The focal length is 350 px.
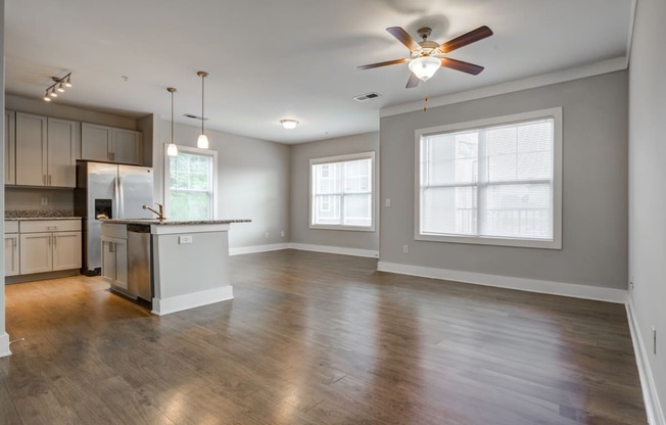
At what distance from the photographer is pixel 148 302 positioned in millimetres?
3842

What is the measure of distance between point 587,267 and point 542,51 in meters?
2.53

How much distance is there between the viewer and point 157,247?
11.7 feet

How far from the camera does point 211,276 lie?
3.99 meters

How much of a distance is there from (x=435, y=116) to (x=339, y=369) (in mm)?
4287

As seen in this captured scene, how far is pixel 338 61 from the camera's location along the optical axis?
4043 mm

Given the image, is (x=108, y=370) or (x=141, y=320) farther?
(x=141, y=320)

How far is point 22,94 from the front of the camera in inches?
205

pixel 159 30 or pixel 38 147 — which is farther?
pixel 38 147

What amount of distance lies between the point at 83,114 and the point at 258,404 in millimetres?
6186

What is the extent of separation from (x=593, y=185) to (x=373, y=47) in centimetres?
304

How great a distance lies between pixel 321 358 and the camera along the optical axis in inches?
100.0

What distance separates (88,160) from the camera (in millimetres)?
5609

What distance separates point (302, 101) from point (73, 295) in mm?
4087

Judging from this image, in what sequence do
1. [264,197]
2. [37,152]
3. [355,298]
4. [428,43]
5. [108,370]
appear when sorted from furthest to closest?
1. [264,197]
2. [37,152]
3. [355,298]
4. [428,43]
5. [108,370]

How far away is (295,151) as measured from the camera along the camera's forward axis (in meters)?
9.25

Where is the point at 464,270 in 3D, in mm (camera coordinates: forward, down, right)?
(5133, 846, 1925)

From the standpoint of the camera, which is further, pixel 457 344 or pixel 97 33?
pixel 97 33

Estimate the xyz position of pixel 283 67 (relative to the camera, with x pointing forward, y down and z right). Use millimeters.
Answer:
(4223, -1744, -598)

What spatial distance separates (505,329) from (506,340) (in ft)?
0.94

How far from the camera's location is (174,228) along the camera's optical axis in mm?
3652

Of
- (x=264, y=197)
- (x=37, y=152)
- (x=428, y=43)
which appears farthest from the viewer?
(x=264, y=197)

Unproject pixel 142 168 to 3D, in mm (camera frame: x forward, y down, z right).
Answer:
(6094, -774, -3317)
